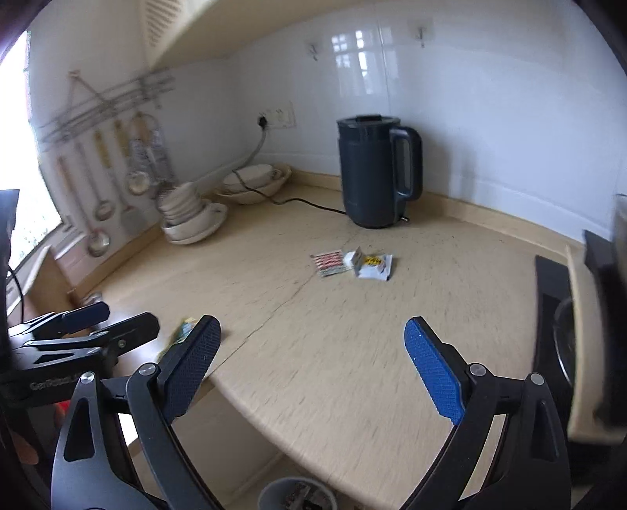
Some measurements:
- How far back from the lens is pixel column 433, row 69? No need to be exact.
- 0.36 m
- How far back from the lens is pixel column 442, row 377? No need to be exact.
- 0.07 m
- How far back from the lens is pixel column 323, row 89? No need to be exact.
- 0.55 m
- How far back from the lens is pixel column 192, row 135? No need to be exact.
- 0.66 m
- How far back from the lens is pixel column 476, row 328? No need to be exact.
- 0.29 m
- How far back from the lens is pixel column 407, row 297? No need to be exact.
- 0.37 m
